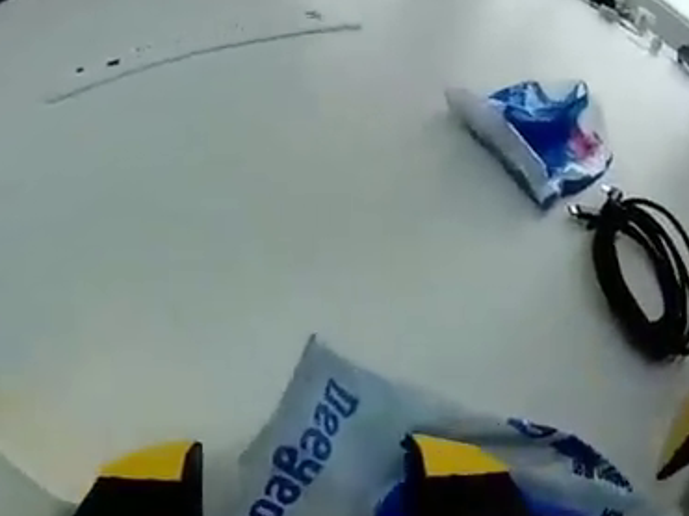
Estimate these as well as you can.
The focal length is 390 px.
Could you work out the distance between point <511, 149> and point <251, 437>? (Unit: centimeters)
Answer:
About 21.1 centimeters
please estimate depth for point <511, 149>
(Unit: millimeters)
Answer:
About 220 millimeters
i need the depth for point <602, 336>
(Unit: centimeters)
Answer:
About 17.9 centimeters
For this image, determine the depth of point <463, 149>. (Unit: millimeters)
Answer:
About 244 millimeters
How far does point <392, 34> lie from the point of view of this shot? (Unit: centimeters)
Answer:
About 33.7 centimeters
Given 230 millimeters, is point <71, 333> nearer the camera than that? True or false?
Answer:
True
